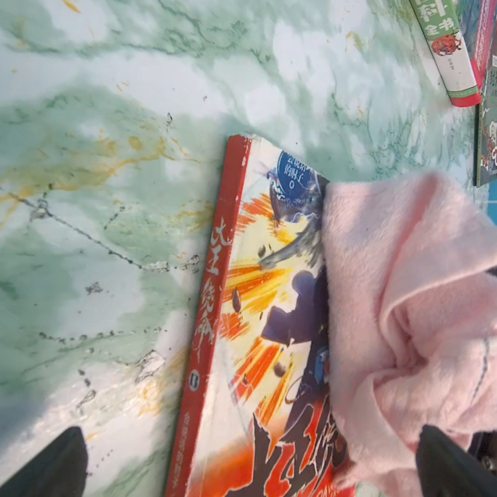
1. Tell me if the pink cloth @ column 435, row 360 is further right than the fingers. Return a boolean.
True
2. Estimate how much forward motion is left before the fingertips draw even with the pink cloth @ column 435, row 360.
5.2 centimeters
